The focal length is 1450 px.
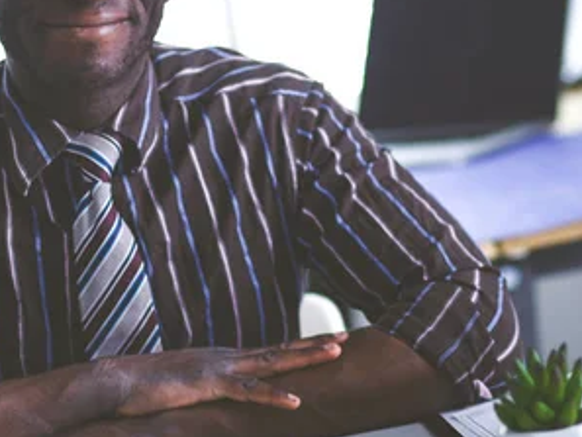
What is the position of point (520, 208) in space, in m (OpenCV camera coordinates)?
(0.40, -0.02, 2.54)

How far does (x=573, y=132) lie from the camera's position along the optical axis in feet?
10.2

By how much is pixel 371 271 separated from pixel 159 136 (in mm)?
295

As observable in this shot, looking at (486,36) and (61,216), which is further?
(486,36)

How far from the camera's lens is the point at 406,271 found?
1621 millimetres

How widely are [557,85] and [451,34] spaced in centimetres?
26

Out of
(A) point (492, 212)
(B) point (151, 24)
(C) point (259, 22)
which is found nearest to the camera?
(B) point (151, 24)

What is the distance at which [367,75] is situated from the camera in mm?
3275

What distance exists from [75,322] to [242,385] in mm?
303

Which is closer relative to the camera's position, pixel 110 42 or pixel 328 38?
pixel 110 42

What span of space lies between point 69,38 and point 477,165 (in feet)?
4.80

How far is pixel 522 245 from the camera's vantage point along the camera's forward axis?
2399mm

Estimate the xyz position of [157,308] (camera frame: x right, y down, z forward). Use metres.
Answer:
(-0.15, 0.10, 1.66)

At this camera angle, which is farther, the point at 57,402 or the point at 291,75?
the point at 291,75

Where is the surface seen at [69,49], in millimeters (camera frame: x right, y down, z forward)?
(-249, -190, 1621)

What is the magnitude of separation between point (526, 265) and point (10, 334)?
1.04 m

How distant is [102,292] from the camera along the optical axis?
1625mm

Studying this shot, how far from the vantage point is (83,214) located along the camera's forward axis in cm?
162

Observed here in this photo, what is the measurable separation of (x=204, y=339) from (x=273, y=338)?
9cm

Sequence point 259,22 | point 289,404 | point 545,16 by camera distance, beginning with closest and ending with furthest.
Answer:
1. point 289,404
2. point 545,16
3. point 259,22

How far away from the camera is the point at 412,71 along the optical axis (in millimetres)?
3232

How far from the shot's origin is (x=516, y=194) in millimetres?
2637

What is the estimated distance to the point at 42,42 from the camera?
5.34ft
